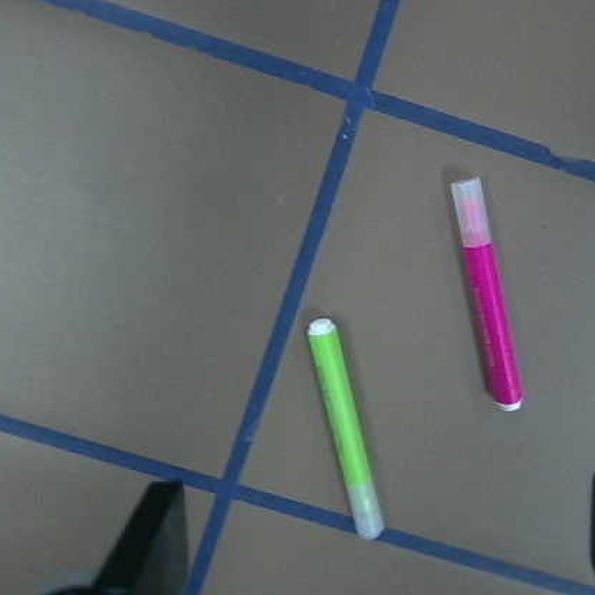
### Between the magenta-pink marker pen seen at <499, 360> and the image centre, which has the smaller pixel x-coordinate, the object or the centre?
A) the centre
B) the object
A

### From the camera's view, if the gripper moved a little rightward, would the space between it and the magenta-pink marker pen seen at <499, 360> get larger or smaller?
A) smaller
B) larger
A

